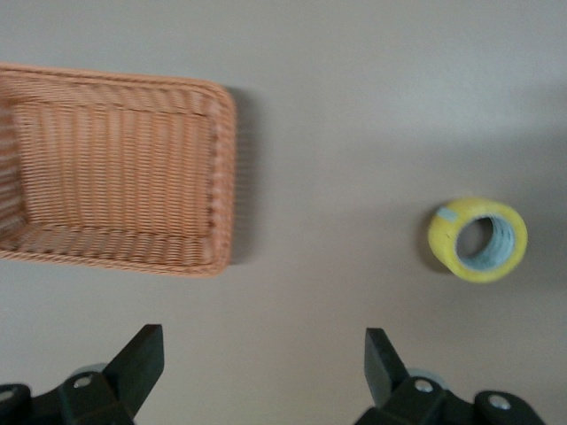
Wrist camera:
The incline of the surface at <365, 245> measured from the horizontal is 0 degrees.
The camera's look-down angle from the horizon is 77 degrees.
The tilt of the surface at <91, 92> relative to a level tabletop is 64 degrees.
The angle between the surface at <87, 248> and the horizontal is 63 degrees.
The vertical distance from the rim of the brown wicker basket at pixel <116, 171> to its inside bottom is 5.6 cm.
